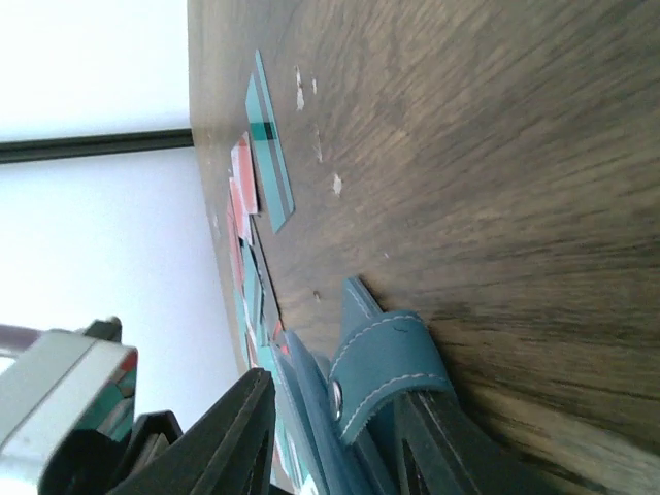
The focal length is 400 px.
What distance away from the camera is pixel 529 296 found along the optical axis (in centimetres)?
6.6

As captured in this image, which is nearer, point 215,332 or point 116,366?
point 116,366

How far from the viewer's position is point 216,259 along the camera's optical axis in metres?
0.780

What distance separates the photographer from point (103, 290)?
72.4cm

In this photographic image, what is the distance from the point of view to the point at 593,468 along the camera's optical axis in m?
0.060

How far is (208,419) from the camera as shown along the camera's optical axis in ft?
0.222

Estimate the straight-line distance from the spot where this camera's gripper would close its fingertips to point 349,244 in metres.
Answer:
0.054

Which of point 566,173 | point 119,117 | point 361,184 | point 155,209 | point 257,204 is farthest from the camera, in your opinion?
point 155,209

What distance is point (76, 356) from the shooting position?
0.324 ft

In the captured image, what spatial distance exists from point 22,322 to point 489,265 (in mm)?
828

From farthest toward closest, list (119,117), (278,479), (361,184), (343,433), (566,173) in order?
1. (119,117)
2. (278,479)
3. (361,184)
4. (343,433)
5. (566,173)

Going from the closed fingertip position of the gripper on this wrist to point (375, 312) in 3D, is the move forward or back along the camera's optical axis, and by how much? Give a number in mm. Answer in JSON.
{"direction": "forward", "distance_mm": 22}

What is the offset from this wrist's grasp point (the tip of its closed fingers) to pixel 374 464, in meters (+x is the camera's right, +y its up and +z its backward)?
(0.010, -0.020, -0.005)

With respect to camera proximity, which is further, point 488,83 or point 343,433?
point 343,433

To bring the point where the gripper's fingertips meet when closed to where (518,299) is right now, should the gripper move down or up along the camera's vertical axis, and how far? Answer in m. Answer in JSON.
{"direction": "up", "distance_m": 0.025}

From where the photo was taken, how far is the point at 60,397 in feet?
0.294

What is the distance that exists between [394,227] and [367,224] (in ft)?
0.051

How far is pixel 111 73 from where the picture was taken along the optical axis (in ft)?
1.899

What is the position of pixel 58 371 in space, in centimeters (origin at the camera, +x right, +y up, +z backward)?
(-6.4, -2.9, -9.4)

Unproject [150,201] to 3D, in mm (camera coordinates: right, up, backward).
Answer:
(-341, 88, -769)

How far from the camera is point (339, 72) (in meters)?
0.119

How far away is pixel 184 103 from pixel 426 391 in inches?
29.26

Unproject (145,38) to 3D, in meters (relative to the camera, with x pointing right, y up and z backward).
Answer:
(-0.239, 0.274, -0.523)

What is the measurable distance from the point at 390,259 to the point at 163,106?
711mm

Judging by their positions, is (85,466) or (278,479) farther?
(278,479)

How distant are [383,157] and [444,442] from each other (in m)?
0.068

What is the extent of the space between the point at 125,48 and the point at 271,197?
0.455 metres
